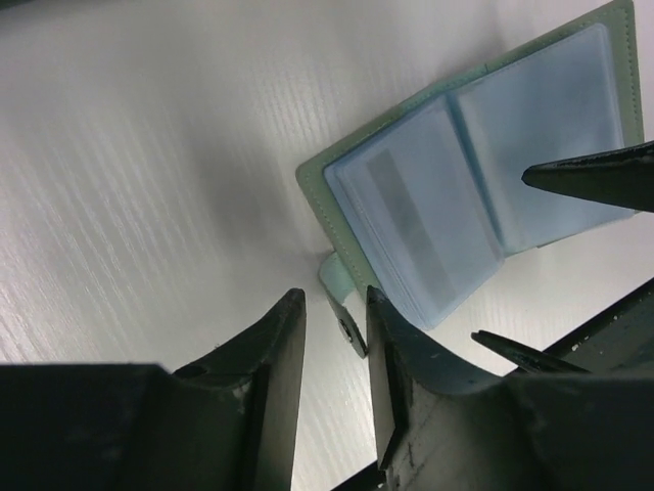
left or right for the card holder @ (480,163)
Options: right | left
right
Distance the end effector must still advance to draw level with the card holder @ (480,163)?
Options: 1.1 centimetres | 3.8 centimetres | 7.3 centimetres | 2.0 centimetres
7.3 centimetres
